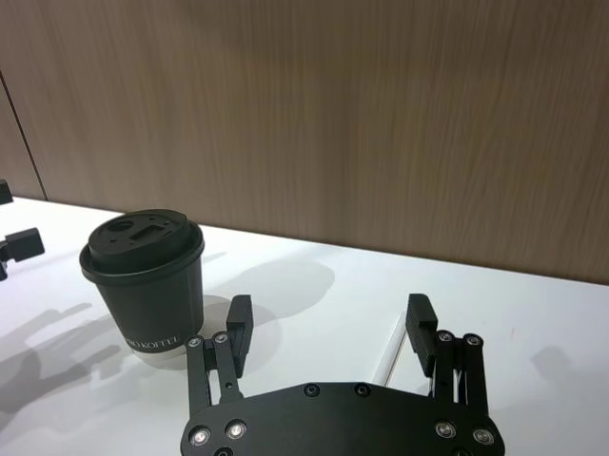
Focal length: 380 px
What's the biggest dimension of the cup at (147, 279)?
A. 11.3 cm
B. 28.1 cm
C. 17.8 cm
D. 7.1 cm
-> A. 11.3 cm
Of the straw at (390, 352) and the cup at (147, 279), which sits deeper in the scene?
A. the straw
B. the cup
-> A. the straw
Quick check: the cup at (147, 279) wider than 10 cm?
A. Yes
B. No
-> B. No
